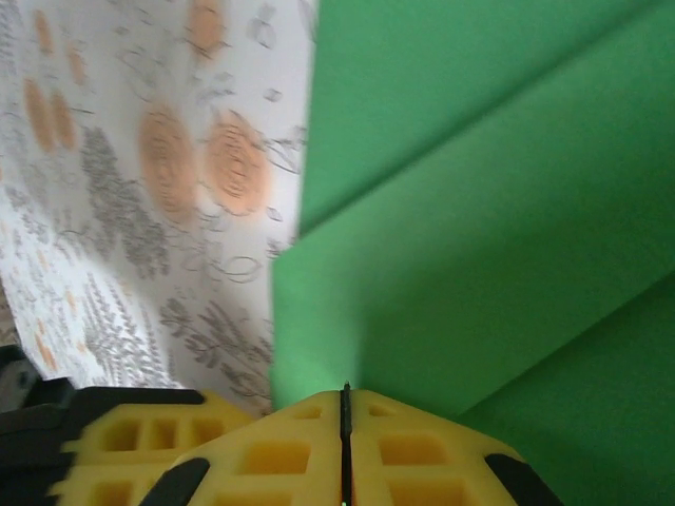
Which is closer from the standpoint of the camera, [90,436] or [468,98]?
[468,98]

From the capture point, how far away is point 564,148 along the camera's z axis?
0.051 metres

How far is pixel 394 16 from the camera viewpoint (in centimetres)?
7.2

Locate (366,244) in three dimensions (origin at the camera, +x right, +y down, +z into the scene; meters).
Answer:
(0.005, -0.002, 0.075)

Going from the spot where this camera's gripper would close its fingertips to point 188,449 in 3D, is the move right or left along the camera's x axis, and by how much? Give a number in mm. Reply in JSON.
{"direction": "left", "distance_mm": 47}

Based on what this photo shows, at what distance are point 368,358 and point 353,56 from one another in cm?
6.0

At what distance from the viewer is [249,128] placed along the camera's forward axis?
10.8 centimetres

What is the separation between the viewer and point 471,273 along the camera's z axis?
64mm

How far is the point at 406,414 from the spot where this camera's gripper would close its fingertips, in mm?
21

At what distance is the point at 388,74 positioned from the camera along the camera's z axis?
0.250ft

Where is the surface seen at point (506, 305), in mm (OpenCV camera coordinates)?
(25, 8, 61)

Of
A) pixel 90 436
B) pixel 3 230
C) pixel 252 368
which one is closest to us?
pixel 90 436

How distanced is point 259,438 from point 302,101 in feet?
0.228

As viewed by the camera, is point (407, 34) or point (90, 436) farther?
point (90, 436)

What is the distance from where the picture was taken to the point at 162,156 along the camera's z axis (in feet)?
0.472

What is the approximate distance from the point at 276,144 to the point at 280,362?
61mm

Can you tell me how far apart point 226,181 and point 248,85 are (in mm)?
30

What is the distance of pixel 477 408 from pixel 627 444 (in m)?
0.022

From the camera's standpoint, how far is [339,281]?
0.271 ft

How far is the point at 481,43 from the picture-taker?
64 millimetres

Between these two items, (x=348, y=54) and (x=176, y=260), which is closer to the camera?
(x=348, y=54)

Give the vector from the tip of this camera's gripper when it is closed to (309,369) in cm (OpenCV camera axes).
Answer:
(-0.9, -0.7, 0.6)

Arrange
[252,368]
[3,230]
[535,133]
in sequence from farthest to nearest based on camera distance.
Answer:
[3,230]
[252,368]
[535,133]

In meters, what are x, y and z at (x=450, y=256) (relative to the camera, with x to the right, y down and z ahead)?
(0.017, 0.001, 0.065)

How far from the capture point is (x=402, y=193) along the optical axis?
0.222ft

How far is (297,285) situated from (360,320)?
19 millimetres

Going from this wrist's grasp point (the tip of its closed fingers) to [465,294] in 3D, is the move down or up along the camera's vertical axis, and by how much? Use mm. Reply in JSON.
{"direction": "up", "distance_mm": 29}
